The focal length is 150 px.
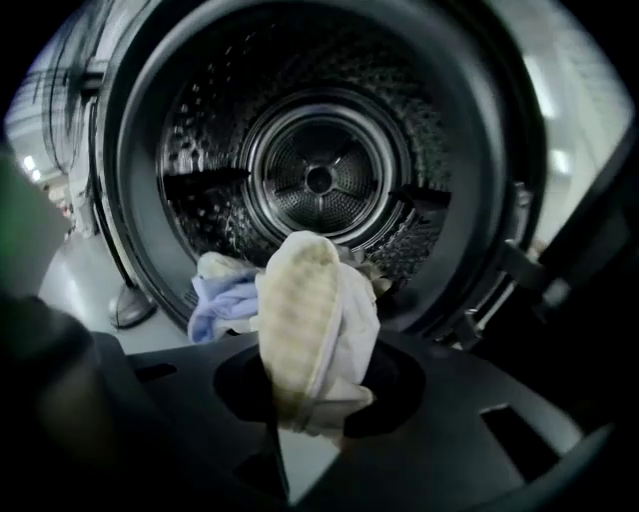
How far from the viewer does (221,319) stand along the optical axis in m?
0.160

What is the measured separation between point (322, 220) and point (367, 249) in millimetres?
191

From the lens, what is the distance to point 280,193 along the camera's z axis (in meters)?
0.515

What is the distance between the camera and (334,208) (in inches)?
20.49

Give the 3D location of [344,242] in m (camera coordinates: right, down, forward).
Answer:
(0.083, -0.030, 0.545)

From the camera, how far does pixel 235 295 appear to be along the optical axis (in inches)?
7.16

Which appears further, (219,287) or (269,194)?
(269,194)

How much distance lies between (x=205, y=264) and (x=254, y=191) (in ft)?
1.121

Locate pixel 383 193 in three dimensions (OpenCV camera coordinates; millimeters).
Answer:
(200, -185, 454)

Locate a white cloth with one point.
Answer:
(315, 330)

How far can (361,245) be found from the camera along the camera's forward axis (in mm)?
525

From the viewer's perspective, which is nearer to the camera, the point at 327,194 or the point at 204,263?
the point at 204,263

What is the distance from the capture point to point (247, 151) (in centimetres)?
42.1

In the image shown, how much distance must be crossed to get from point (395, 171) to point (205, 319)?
558 mm

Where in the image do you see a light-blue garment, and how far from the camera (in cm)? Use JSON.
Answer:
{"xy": [220, 299], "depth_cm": 17.1}

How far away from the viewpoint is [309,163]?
18.31 inches

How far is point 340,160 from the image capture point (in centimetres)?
45.0

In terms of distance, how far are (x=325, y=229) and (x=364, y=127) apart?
14.39 inches

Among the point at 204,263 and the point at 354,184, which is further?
the point at 354,184
